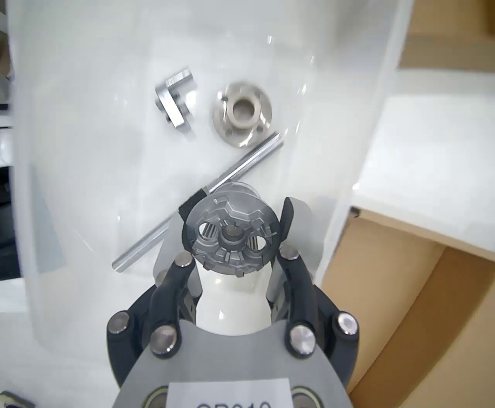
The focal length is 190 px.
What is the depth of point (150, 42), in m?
0.163
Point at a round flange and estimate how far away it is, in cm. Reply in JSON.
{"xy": [241, 114], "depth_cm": 17.9}
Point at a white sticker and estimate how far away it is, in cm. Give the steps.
Position in the image: (228, 394)
Edge pixels: (168, 392), (291, 392)
Apparent size = 291 − 168 = 123 px
Real size ≈ 3.2 cm
Depth = focal length × real size / apparent size = 190 × 3.2 / 123 = 4.9 cm
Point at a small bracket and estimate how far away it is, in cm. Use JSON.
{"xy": [174, 102], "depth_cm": 16.9}
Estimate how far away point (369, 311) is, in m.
0.254
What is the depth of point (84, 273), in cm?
21.9
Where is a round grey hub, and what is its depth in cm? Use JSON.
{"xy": [232, 236], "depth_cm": 11.3}
